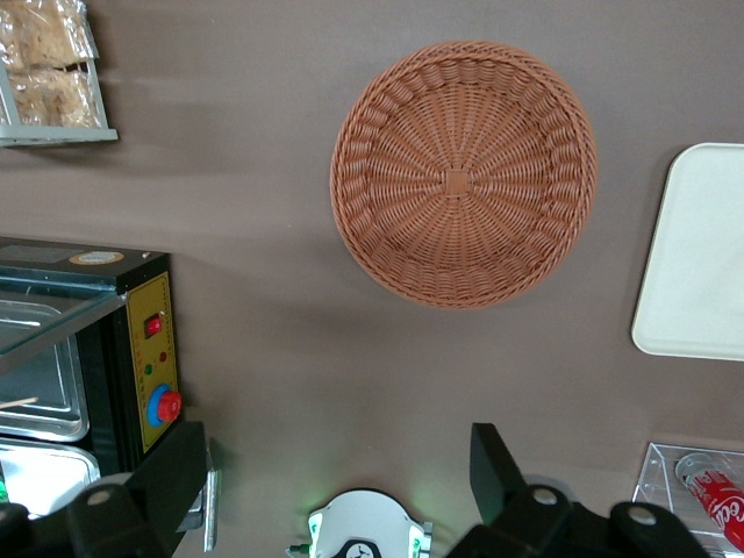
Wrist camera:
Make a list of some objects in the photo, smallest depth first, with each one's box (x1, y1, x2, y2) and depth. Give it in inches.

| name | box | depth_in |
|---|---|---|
| gray rack | [0, 59, 119, 148] | 17.5 |
| packaged bread | [0, 0, 96, 70] | 20.1 |
| packaged bread | [9, 69, 100, 128] | 20.7 |
| round wicker basket | [331, 42, 596, 309] | 21.1 |
| black toaster oven | [0, 238, 181, 515] | 21.3 |
| red soda can | [675, 452, 744, 552] | 22.0 |
| white rectangular tray | [632, 143, 744, 360] | 22.4 |
| metal tray | [0, 299, 88, 442] | 23.2 |
| metal tray | [0, 438, 100, 517] | 24.5 |
| clear plastic container | [634, 443, 744, 558] | 25.6 |

